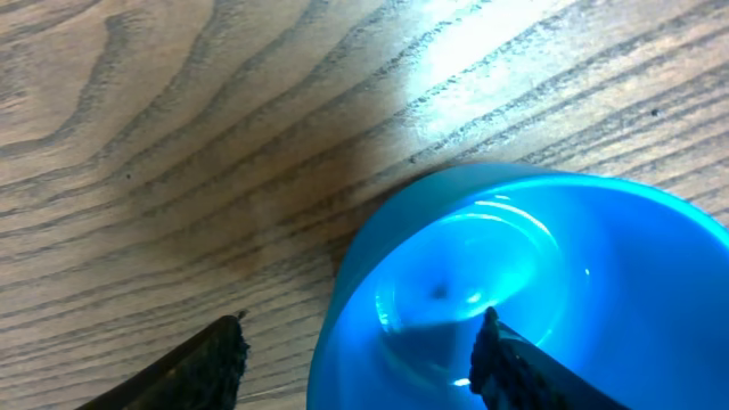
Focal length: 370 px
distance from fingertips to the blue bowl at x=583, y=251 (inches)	2.4
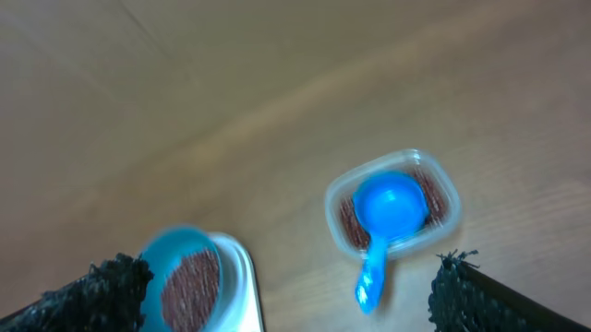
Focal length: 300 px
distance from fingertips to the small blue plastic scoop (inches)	13.5
